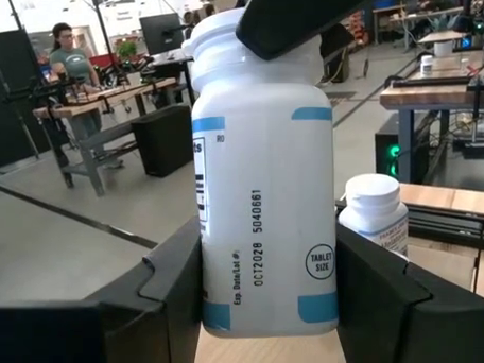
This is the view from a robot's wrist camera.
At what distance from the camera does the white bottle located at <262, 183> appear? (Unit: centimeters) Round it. 8 cm
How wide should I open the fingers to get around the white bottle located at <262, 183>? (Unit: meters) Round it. 0.03 m
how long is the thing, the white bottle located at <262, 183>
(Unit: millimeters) 68 mm
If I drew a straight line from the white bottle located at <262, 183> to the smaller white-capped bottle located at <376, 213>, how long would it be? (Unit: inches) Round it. 8 in
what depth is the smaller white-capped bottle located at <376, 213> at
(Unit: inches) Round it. 10 in
